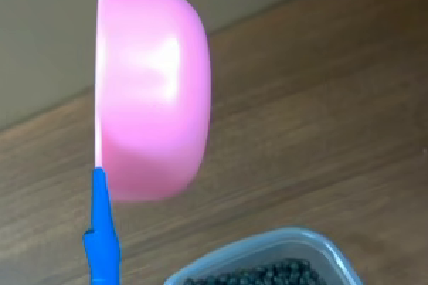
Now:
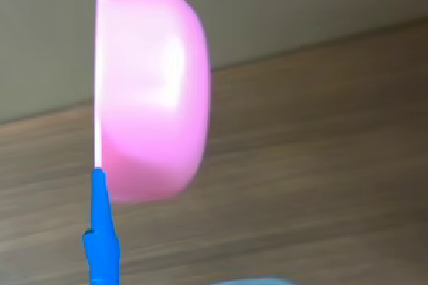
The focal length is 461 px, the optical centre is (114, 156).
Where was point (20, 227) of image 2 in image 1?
[39, 223]
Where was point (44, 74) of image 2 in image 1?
[36, 72]
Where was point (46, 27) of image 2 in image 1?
[27, 25]
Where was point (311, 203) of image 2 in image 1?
[319, 150]
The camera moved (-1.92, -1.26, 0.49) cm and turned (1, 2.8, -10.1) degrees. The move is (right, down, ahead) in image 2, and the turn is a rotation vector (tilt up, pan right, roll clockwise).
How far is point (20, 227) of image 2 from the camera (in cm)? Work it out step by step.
Match in image 1: (39, 223)
Lens distortion: small
With the camera's turn undone = (39, 223) rotated by (-1, -2.8, 10.1) degrees = (4, 216)
Disparity in x = 4 − 20 = -16 px
Pixels from centre = 4 − 114 = -110 px
Depth = (focal length × move right − pixels from centre × move ahead) / disparity = (461 × (-1.92) − (-110) × 0.49) / (-16) = (-885.12 − (-53.9)) / (-16) = -831.22 / (-16) = 52.0 cm
